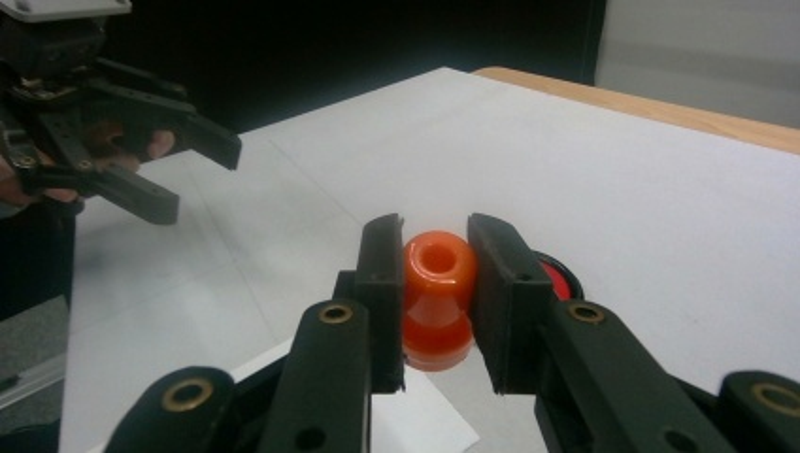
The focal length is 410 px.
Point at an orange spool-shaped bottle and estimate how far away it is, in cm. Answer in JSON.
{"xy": [440, 257], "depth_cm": 9.6}
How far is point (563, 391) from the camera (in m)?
0.068
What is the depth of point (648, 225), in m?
0.267
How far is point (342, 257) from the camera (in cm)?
28.6
